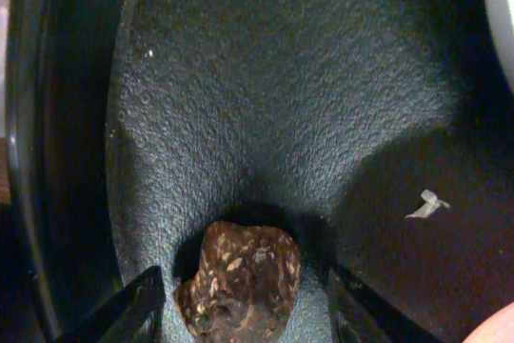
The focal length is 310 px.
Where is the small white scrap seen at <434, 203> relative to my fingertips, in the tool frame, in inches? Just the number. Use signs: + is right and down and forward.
+2.3, -0.9, +0.4

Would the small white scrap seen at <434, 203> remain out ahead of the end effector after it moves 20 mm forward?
no

